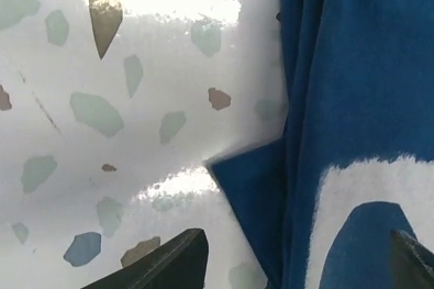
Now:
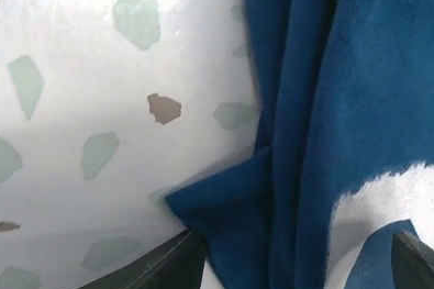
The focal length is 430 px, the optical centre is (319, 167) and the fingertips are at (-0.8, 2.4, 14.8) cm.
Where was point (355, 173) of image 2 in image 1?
[344, 152]
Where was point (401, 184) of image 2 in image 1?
[390, 171]
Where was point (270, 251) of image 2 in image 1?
[287, 215]
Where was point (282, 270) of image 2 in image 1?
[289, 230]
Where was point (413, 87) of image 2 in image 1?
[389, 87]
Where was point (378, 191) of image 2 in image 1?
[366, 172]
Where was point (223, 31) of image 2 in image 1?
[264, 47]
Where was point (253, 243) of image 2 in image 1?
[275, 210]
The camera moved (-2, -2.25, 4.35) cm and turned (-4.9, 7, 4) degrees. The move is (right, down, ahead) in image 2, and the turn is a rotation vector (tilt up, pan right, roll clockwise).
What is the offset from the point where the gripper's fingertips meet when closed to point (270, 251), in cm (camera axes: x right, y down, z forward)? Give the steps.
Match in image 1: (287, 215)
Lens distortion: small
With the camera's turn undone = (287, 215) rotated by (4.9, -7, -4) degrees = (236, 182)
Parallax in y = 182 - 251 = -69 px
Pixels from centre = 182 - 167 = 15 px
Depth = (focal length × move down - pixels from centre × move ahead) / parallax = (430 × (-2.25) - 15 × 4.35) / (-69) = (-967.5 - 65.25) / (-69) = -1032.75 / (-69) = 15.0 cm
Right of the camera = (x - centre x) × depth / focal length = (270 - 319) × 15.0 / 430 = -1.7 cm
Down from the camera = (y - centre y) × depth / focal length = (251 - 167) × 15.0 / 430 = 2.9 cm
From the fingertips = (right, down, depth) - fingertips = (-1.7, 2.9, 15.0) - (-0.8, 2.4, 14.8) = (-0.9, 0.5, 0.2) cm
If I closed now, would that point be between the fingertips? yes
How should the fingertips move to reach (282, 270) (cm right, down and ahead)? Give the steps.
Match in image 1: (289, 230)
Lens distortion: small
With the camera's turn undone = (289, 230) rotated by (4.9, -7, -4) degrees = (239, 197)
Parallax in y = 197 - 270 = -73 px
Pixels from centre = 197 - 167 = 30 px
Depth = (focal length × move down - pixels from centre × move ahead) / parallax = (430 × (-2.25) - 30 × 4.35) / (-73) = (-967.5 - 130.5) / (-73) = -1098 / (-73) = 15.0 cm
Right of the camera = (x - centre x) × depth / focal length = (282 - 319) × 15.0 / 430 = -1.3 cm
Down from the camera = (y - centre y) × depth / focal length = (270 - 167) × 15.0 / 430 = 3.6 cm
From the fingertips = (right, down, depth) - fingertips = (-1.3, 3.6, 15.0) - (-0.8, 2.4, 14.8) = (-0.5, 1.2, 0.2) cm
If I closed now, would that point be between the fingertips? maybe
